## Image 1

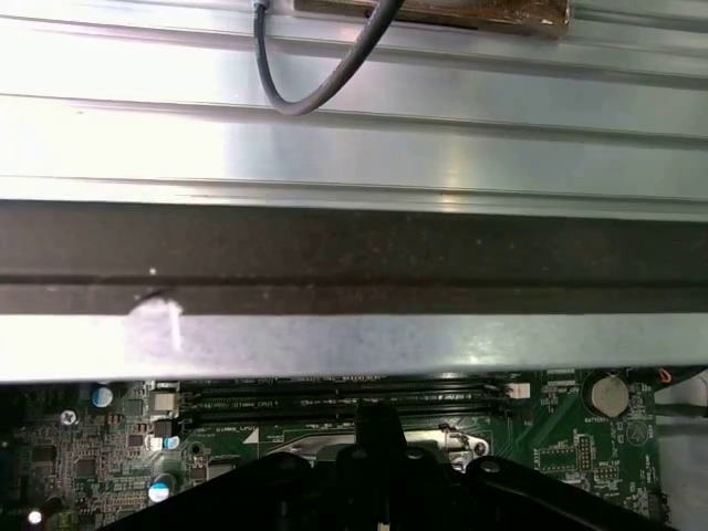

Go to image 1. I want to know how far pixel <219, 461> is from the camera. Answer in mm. about 186 mm
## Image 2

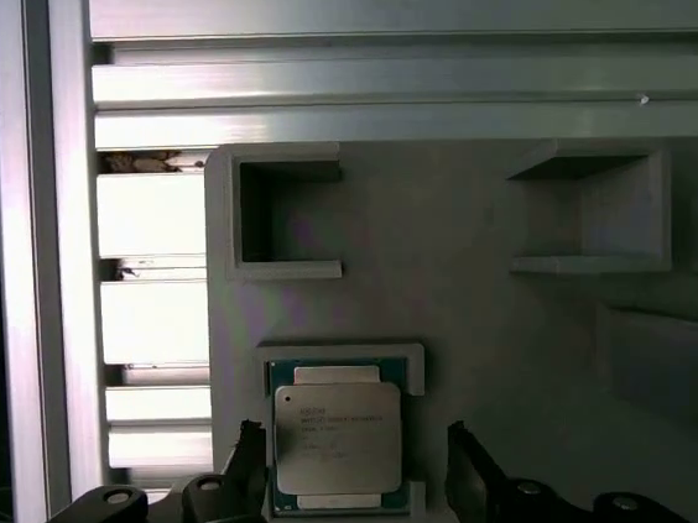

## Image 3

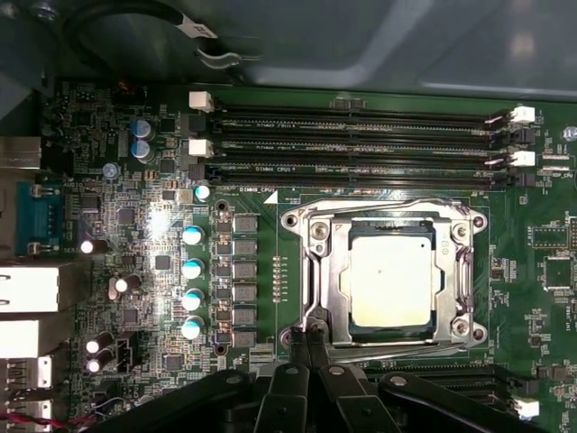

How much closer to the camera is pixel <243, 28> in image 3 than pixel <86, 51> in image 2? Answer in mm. 45 mm
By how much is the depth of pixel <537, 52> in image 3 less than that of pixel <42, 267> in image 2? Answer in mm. 38 mm
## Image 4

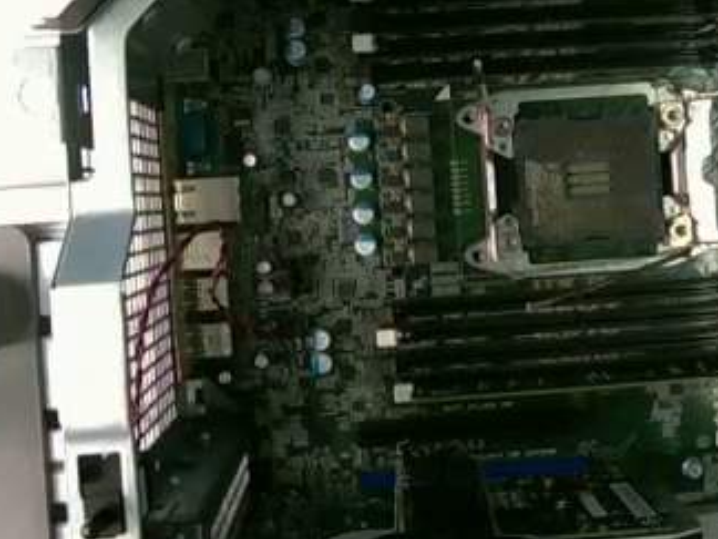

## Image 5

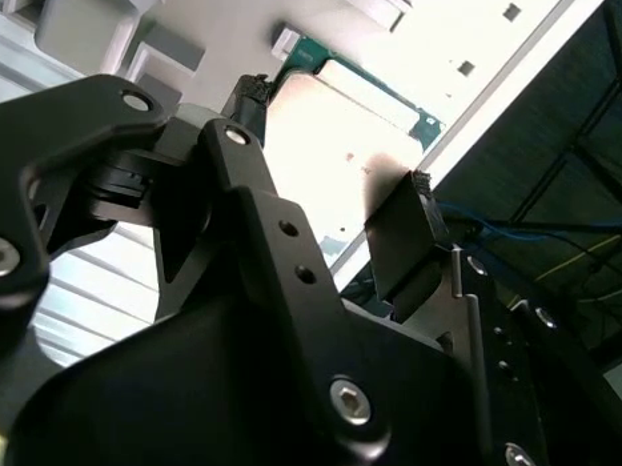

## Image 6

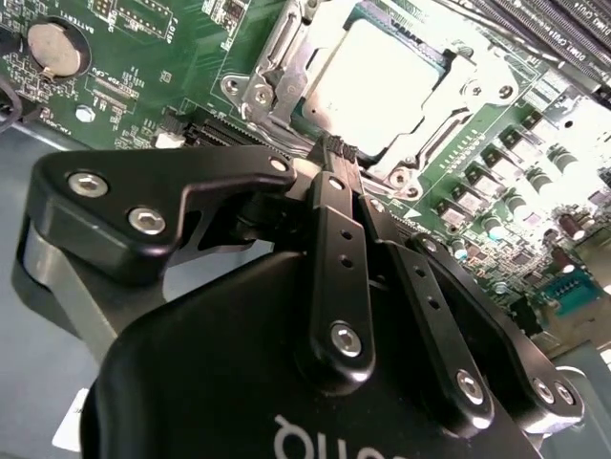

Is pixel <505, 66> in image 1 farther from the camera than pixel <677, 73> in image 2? yes
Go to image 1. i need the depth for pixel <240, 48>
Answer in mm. about 219 mm
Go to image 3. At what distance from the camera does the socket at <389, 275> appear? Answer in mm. about 167 mm
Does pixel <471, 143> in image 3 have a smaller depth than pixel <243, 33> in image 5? yes
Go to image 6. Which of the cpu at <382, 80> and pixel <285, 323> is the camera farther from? the cpu at <382, 80>
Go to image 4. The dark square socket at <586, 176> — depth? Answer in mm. about 350 mm
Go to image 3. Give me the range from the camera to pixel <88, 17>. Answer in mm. about 105 mm
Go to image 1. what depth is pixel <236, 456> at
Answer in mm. about 188 mm
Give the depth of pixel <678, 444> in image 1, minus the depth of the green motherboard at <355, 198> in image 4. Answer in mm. -115 mm
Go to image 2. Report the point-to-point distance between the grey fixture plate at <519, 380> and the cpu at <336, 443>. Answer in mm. about 70 mm
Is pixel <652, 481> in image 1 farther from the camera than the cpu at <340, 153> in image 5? yes
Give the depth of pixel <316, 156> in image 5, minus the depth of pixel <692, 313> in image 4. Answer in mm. -204 mm
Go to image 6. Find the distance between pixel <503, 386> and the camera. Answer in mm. about 92 mm
